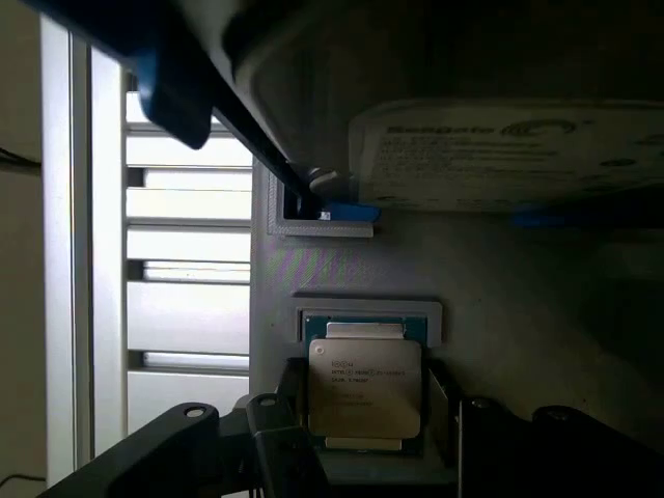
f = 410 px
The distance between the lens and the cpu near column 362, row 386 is 15cm.
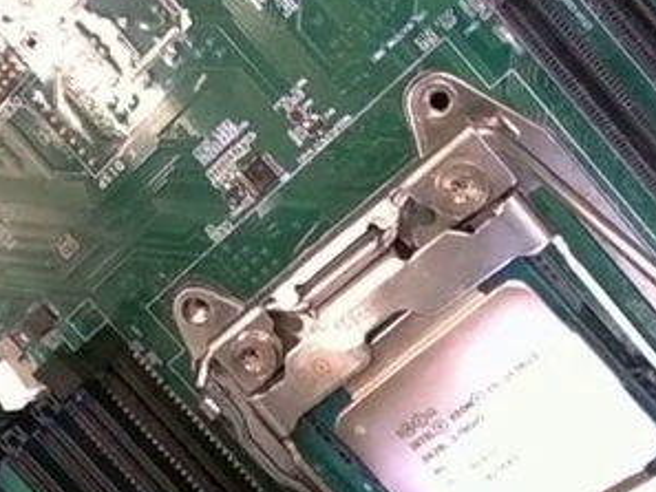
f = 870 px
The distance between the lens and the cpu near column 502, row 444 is 15cm.
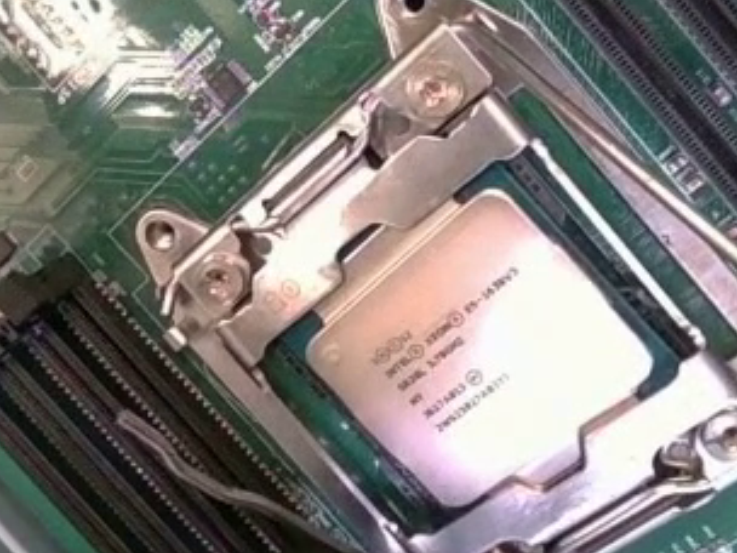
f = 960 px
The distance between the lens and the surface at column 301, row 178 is 15cm.
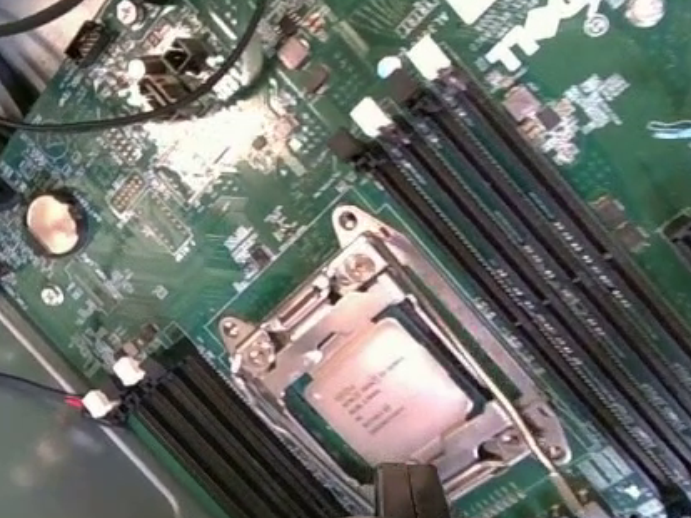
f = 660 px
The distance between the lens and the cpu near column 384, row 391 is 20cm.
